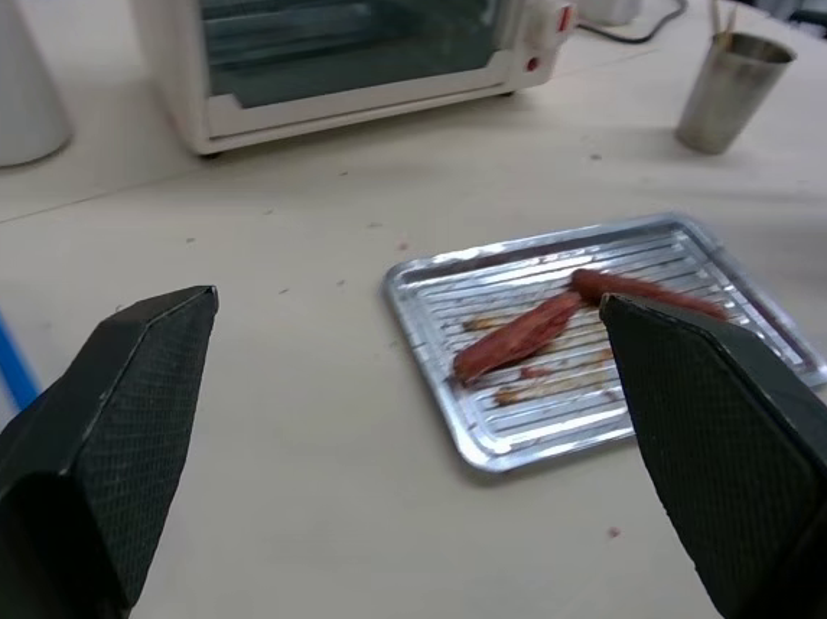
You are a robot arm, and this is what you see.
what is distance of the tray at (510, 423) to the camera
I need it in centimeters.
Its depth is about 27.5 cm.

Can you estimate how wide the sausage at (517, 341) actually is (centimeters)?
My estimate is 2.0 cm.

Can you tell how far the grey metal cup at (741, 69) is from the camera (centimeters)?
The camera is 44.7 cm from the grey metal cup at (741, 69).

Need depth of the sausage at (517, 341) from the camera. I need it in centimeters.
30.9 cm.

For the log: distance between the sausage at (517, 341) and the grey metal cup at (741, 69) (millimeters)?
326 mm or so.

